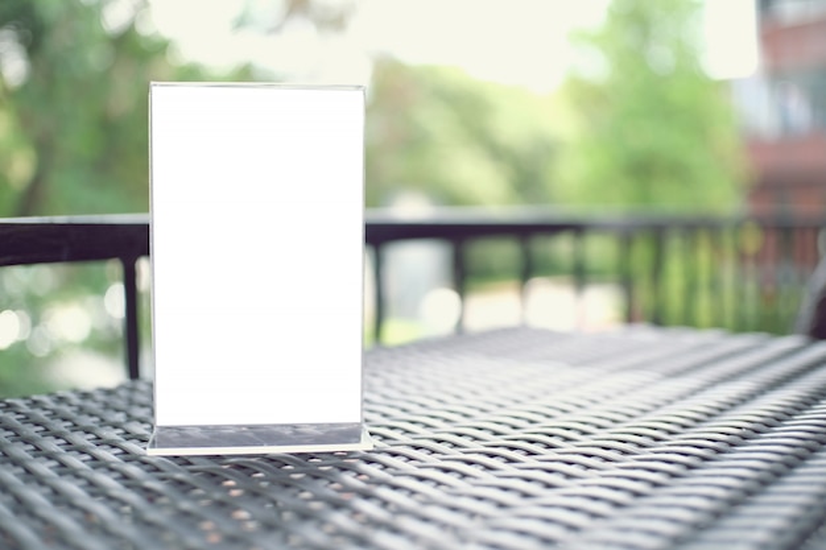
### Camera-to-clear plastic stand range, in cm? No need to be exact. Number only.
65

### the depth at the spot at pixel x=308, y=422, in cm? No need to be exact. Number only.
66

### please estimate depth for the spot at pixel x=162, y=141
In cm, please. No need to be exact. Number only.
65

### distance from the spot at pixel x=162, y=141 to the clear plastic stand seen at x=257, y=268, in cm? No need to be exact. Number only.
7

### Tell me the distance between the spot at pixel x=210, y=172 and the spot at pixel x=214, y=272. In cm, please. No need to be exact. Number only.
5

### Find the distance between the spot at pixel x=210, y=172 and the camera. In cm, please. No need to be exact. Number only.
65

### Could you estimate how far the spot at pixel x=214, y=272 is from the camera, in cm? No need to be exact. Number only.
65

